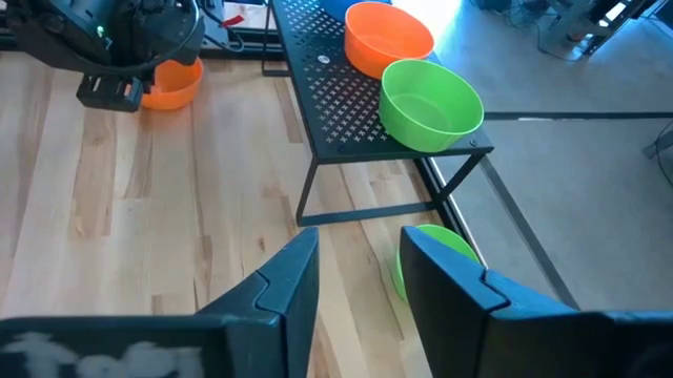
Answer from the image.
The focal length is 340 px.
> Based on the image, should the gripper go left or right to retreat from the green bowl at 431,108?
left
> Is the orange bowl at 389,37 within 0.6 m of the gripper's fingertips by straight-line distance?
Yes
> Which vertical direction in the image is the green bowl at 431,108 from the orange bowl at 389,37? Answer up or down.
down
